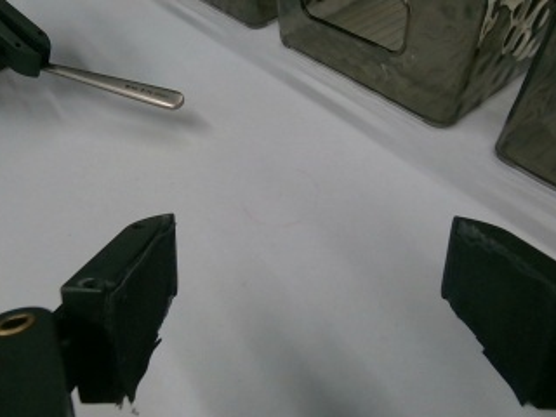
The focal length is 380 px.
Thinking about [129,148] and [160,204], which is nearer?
[160,204]

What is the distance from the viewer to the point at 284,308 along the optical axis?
153 mm

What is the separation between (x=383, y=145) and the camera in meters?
0.205

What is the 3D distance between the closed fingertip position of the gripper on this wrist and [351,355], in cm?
5.7

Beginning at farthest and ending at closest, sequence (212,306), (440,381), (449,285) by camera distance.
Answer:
1. (212,306)
2. (440,381)
3. (449,285)

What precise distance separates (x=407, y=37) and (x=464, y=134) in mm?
60

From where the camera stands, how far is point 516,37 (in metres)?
0.193

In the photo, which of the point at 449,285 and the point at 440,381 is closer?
the point at 449,285

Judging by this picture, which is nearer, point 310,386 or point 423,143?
point 310,386

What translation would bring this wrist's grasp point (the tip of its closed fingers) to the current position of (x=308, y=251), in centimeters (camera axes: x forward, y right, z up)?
(5.6, 0.6, -1.2)

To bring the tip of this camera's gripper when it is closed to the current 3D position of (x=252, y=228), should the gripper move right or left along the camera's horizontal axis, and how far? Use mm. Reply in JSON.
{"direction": "left", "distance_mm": 19}

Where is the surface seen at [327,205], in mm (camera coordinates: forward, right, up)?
(183, 24, 1)

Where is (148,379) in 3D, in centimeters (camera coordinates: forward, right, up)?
(14.0, -4.9, -6.4)

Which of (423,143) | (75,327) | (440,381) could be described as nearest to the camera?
(75,327)

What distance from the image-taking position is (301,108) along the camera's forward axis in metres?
0.232

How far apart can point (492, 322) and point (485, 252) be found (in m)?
0.014

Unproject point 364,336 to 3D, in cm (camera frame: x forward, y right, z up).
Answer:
(14.2, 3.2, -4.8)

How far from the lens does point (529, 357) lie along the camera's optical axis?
0.070 m

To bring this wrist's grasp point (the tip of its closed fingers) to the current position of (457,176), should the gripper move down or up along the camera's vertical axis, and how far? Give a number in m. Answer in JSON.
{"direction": "up", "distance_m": 0.022}

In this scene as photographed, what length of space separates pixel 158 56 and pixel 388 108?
183mm

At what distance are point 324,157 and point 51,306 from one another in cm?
14.9

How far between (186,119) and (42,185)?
92 millimetres

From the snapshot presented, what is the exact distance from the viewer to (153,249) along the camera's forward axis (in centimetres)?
7.8

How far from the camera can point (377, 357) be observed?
137 millimetres

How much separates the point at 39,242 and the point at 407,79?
21.2cm

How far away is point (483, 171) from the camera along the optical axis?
0.611ft

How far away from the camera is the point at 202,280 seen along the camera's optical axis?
164mm
